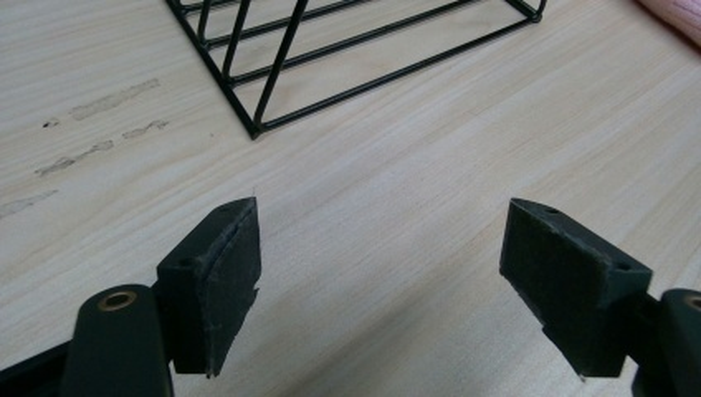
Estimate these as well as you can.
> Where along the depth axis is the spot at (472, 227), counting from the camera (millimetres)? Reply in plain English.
I'd say 149 mm.
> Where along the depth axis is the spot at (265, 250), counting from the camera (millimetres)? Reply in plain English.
I'd say 136 mm.
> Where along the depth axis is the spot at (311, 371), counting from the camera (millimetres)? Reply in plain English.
I'd say 117 mm.
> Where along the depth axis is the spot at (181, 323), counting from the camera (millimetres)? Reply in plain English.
I'd say 65 mm.
